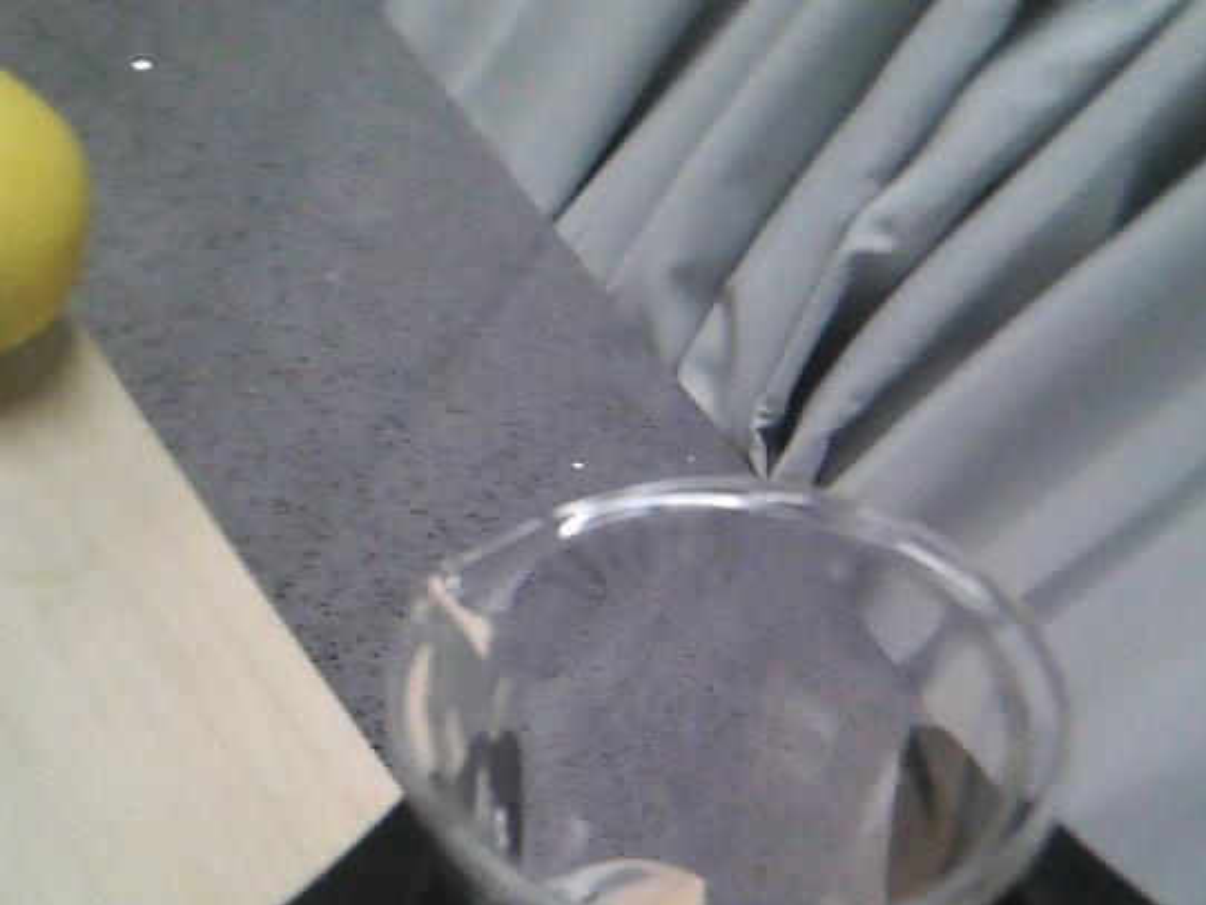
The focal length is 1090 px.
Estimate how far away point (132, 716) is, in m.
0.259
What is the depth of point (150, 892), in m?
0.236
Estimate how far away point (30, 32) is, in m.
0.434
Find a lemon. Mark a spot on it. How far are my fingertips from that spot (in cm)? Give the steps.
Where the fingertips would meet: at (727, 807), depth ≈ 11.7 cm
Lemon: at (41, 157), depth ≈ 26.5 cm
Ahead = object depth - fingertip depth = 26.5 - 11.7 = 14.8 cm
Right of the fingertips ≈ -16.4 cm
Down from the fingertips ≈ -11.7 cm
Straight-line distance = √(ahead² + right² + down²) = √(14.8² + (-16.4)² + (-11.7)²) = 25.0 cm
